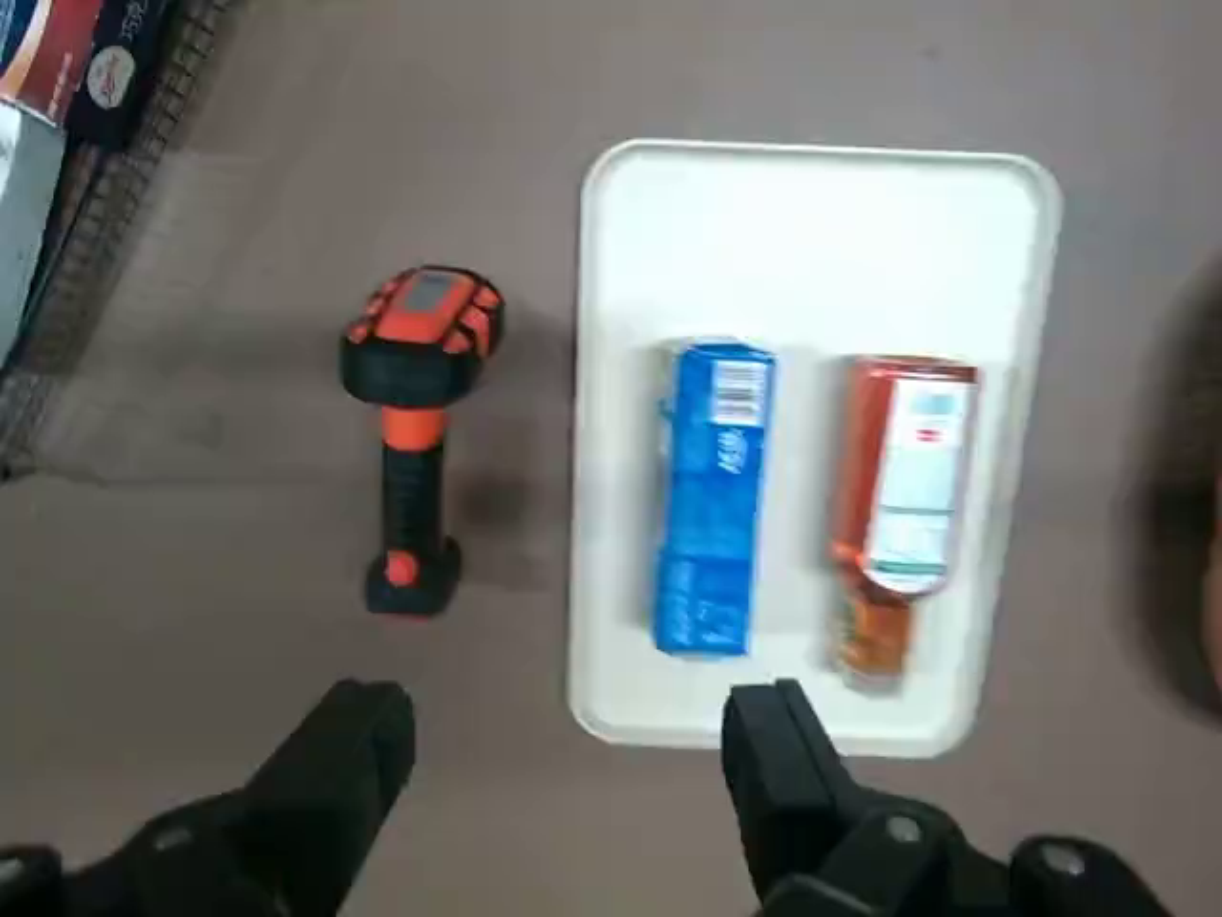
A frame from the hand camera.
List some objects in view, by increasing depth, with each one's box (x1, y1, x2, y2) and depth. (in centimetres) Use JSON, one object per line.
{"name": "orange black flashlight", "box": [340, 266, 504, 617], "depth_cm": 36.8}
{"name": "amber bottle", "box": [832, 355, 980, 688], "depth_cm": 38.9}
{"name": "blue package", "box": [655, 342, 775, 657], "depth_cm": 39.4}
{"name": "white tray", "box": [569, 139, 1060, 757], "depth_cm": 42.7}
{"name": "black wire basket", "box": [0, 0, 239, 480], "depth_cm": 43.4}

